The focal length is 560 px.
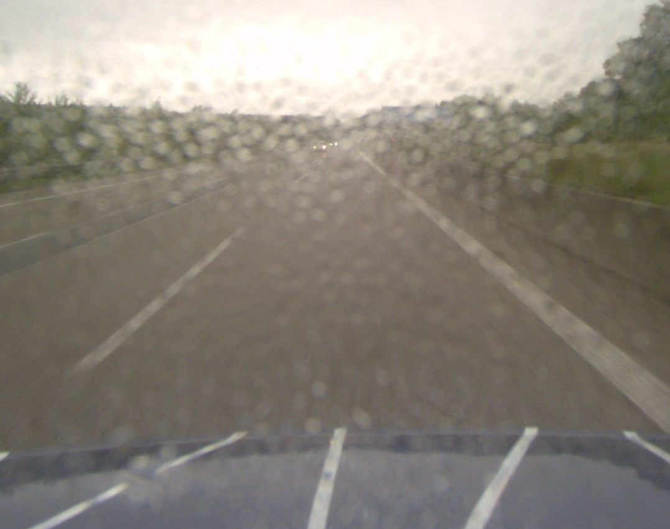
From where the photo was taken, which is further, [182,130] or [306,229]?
[182,130]

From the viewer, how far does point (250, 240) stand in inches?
386

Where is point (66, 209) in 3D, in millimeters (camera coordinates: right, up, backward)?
(-7154, 1529, -15106)

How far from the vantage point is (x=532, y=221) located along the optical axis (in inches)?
355

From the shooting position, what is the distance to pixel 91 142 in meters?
36.4

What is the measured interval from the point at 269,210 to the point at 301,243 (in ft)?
14.9

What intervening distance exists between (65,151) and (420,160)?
21850 millimetres

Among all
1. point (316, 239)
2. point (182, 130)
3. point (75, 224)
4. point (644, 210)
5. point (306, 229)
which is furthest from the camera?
point (182, 130)

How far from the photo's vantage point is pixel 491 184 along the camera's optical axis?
38.1 ft

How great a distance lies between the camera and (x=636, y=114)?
204ft

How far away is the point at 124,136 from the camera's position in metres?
44.1

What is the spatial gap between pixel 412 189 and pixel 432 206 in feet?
14.3

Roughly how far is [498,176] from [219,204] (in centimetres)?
746

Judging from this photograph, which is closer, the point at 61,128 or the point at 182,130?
the point at 61,128

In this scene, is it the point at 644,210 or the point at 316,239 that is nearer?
the point at 644,210

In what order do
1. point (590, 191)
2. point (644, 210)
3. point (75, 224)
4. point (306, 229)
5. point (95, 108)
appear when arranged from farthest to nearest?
point (95, 108) > point (75, 224) > point (306, 229) > point (590, 191) > point (644, 210)

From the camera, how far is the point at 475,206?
12.4m

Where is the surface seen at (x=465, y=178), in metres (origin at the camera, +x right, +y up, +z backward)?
(3.32, 2.22, -14.18)

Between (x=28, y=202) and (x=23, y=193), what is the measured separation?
4418mm

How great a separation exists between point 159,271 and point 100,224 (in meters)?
5.31

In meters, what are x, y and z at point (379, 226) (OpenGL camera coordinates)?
(0.84, 0.76, -10.69)

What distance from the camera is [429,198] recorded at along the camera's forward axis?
1527cm

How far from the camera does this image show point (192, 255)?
8.80 meters
